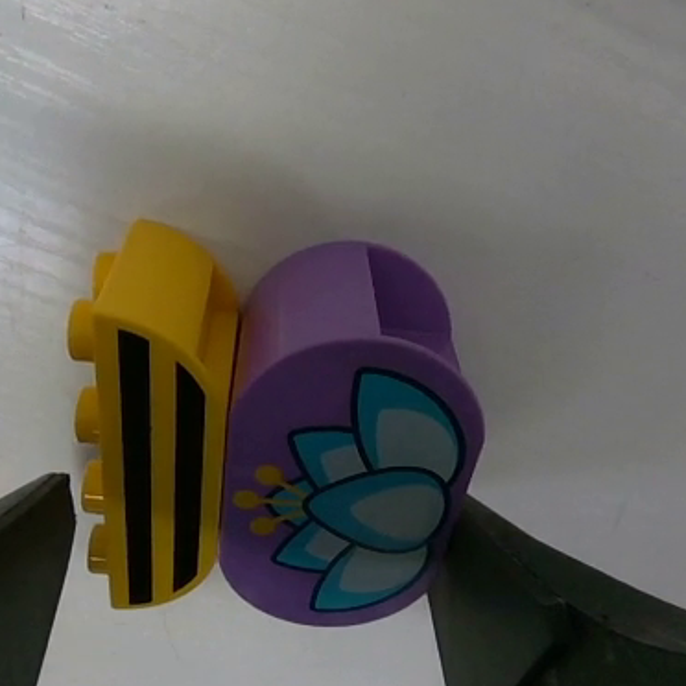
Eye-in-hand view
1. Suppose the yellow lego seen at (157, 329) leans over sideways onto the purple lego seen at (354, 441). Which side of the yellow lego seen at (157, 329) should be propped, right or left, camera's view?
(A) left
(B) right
(B)
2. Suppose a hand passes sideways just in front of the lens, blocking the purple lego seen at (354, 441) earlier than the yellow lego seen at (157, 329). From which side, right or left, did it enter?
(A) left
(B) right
(B)
